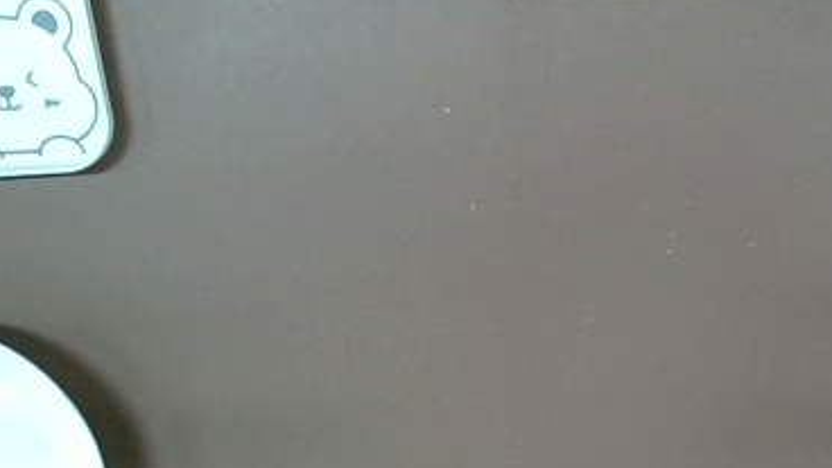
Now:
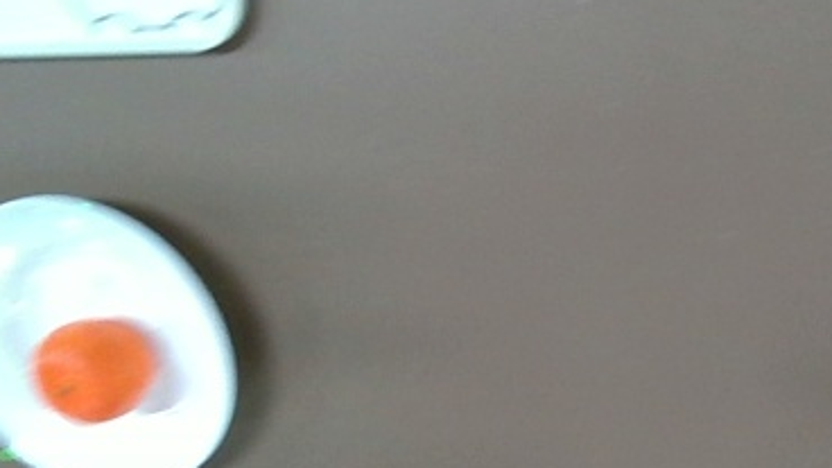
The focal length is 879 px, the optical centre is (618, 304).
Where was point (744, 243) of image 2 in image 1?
[606, 326]
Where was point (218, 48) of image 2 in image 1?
[88, 169]
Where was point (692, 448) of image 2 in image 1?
out of view
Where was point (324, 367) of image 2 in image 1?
out of view
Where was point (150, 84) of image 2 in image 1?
[17, 207]
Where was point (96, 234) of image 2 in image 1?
out of view
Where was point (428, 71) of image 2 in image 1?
[297, 182]
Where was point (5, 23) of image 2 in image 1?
out of view
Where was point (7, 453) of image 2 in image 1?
out of view
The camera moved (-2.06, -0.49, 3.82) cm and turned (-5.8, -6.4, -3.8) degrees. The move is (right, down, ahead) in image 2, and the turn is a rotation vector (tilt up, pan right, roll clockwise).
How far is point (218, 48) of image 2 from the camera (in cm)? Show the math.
Same point in image 1: (88, 169)
Lens distortion: small
Without the rotation = (88, 169) rotated by (5.8, 6.4, 3.8) degrees = (216, 56)
Shift in y = 56 − 48 = 8 px, too small to triangulate
Depth by eye ≈ 56.6 cm
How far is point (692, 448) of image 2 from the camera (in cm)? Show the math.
Same point in image 1: out of view, so can't triangulate
Depth by eye ≈ 60.6 cm
